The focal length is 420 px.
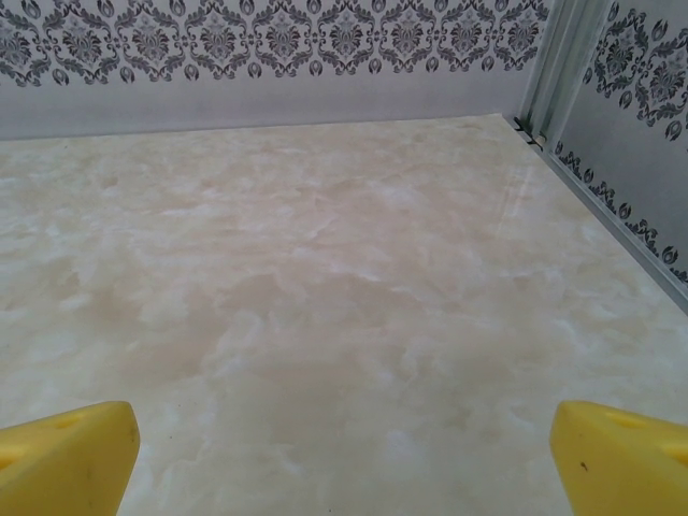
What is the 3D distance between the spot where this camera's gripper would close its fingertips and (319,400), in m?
0.114

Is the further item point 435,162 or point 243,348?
point 435,162

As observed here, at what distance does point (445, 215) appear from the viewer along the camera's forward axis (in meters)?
0.312

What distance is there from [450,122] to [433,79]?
5.4 cm

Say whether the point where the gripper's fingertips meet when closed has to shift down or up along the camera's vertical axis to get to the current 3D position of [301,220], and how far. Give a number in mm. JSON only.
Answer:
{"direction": "up", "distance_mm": 65}

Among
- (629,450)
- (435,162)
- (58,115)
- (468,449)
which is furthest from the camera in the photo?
(58,115)

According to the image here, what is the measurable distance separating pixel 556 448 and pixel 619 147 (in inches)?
14.46

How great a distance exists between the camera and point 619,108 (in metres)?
0.367

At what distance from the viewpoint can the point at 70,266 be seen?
260mm

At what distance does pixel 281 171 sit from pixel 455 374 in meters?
0.216

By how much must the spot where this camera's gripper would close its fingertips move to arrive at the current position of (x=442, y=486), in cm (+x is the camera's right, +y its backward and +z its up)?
(4.1, -8.3, -5.9)

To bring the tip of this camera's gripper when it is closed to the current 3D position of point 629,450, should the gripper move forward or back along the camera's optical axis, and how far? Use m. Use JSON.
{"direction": "back", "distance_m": 0.024}

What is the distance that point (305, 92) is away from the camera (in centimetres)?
42.9

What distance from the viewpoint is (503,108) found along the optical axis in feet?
1.551

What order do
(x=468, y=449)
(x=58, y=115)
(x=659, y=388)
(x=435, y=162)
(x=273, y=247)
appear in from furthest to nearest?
(x=58, y=115) → (x=435, y=162) → (x=273, y=247) → (x=659, y=388) → (x=468, y=449)

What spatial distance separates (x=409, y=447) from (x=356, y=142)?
0.908 feet

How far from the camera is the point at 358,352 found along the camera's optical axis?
223 mm

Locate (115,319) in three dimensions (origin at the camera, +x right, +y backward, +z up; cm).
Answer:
(-12.6, -23.1, -3.2)

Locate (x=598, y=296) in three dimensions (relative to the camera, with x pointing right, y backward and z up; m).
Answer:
(0.157, -0.259, -0.021)

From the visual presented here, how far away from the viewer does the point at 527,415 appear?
200mm

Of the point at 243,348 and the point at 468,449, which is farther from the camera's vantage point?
the point at 243,348

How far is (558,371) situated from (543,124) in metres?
0.334

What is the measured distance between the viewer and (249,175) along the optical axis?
0.340m

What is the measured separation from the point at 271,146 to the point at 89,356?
230 mm

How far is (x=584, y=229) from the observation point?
306 millimetres

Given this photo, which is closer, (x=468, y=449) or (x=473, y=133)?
(x=468, y=449)

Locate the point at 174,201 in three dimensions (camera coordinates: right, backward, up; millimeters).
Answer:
(-126, -312, 45)
